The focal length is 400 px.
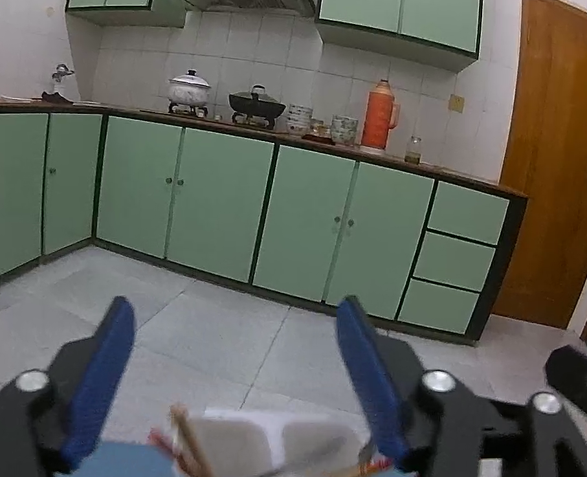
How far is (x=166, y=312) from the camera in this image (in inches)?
64.22

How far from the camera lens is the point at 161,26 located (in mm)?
2248

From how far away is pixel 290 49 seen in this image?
216.6cm

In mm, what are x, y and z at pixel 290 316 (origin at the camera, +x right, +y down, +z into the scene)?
(-10, 365, 1852)

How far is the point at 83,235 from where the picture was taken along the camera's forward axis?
6.462 feet

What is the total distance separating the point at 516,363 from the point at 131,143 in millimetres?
2313

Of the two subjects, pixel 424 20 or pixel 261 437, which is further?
pixel 424 20

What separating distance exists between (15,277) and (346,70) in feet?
6.799

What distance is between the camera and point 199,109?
2.044 m

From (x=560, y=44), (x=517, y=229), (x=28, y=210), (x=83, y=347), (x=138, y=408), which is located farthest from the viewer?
(x=560, y=44)

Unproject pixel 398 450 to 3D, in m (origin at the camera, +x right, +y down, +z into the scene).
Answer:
(0.022, 0.042, 0.069)

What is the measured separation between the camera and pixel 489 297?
1.765m

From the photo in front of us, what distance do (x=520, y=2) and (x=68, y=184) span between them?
280.0 cm

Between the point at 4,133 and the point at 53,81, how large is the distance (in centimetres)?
93.9

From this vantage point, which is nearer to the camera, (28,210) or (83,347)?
(83,347)

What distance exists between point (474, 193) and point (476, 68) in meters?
0.884

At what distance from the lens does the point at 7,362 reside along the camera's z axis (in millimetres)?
1001

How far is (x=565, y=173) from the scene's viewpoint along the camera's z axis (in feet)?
6.747

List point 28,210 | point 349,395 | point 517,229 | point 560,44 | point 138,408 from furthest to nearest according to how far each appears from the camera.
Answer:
point 560,44 > point 517,229 > point 28,210 > point 349,395 > point 138,408

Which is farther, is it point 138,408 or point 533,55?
point 533,55

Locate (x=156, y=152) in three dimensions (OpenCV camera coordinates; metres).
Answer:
(-0.681, -0.430, 1.879)

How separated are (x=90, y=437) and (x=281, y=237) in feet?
5.919

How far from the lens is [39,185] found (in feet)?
4.958
